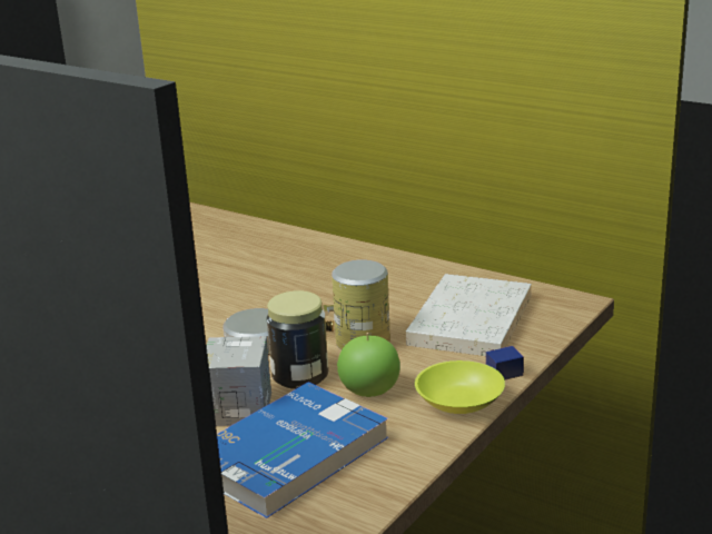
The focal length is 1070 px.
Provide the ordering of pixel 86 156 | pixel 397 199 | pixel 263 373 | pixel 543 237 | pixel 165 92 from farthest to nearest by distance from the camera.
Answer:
1. pixel 397 199
2. pixel 543 237
3. pixel 263 373
4. pixel 86 156
5. pixel 165 92

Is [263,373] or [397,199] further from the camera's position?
[397,199]

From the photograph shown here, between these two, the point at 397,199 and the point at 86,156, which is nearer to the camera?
the point at 86,156

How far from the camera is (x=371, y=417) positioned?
123.2cm

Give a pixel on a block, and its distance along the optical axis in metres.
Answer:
(506,362), 1.334 metres

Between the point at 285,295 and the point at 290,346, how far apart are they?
7.1cm

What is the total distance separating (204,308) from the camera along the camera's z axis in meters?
1.572

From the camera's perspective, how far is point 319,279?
1645 mm

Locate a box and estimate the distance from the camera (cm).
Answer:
[470,315], 146.3 cm

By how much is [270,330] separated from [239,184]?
2.831 feet

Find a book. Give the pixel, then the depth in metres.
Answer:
(294,446), 1.186 metres

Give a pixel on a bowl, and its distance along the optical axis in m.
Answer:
(460,386), 1.328 m

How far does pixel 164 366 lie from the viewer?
784 millimetres

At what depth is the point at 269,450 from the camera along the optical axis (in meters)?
1.182

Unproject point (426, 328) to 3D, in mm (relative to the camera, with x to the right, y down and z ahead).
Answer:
(95, 83, 1433)

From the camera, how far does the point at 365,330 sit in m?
1.402

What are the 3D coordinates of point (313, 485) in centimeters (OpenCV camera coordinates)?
(-4.6, 23.7, 116.0)

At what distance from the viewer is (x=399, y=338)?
4.788 ft

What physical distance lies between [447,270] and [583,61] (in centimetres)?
38.2

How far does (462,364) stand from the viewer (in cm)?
133.8

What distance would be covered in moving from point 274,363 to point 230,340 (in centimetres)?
7.2
